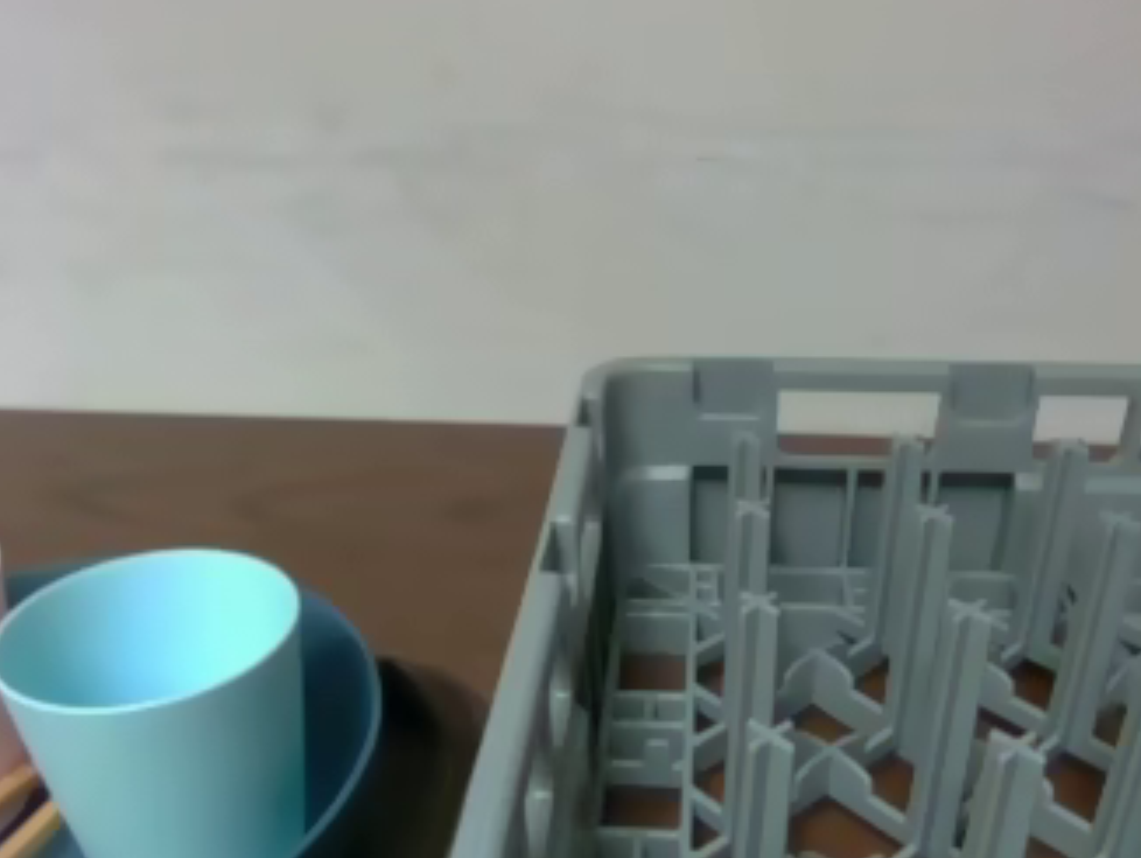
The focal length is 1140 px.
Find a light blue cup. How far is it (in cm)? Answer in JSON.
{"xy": [141, 656], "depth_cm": 31.6}
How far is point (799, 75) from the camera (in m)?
0.521
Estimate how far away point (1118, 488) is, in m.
0.350
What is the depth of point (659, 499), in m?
0.343
